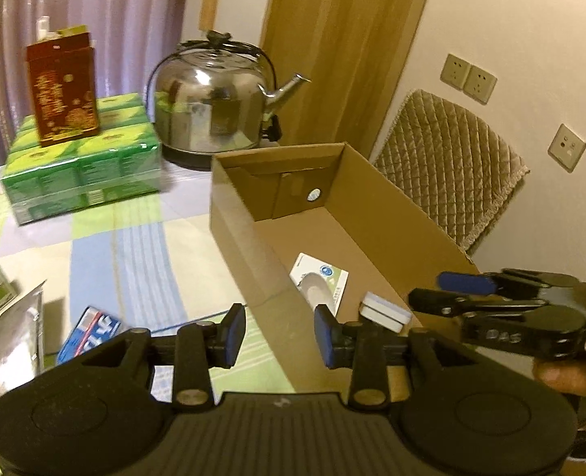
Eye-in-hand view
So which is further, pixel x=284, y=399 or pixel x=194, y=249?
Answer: Pixel x=194, y=249.
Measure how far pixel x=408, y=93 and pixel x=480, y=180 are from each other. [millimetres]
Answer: Approximately 327 mm.
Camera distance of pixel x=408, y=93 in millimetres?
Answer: Approximately 756 mm.
